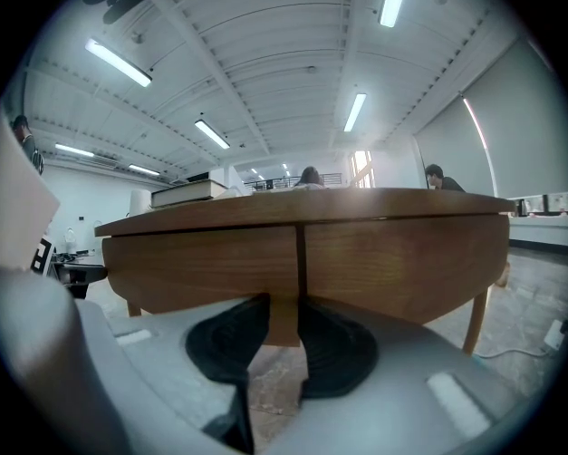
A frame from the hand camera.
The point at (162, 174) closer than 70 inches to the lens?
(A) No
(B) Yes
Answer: (A) No
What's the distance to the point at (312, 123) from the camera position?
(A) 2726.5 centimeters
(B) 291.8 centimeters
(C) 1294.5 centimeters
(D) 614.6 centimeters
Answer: (B) 291.8 centimeters
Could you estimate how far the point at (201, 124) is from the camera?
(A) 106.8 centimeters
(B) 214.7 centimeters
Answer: (B) 214.7 centimeters
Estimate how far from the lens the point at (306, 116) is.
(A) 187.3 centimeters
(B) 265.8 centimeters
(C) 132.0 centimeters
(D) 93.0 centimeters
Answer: (B) 265.8 centimeters
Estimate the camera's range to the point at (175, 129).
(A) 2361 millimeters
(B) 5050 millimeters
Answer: (A) 2361 millimeters
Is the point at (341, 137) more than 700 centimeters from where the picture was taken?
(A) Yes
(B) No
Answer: (B) No
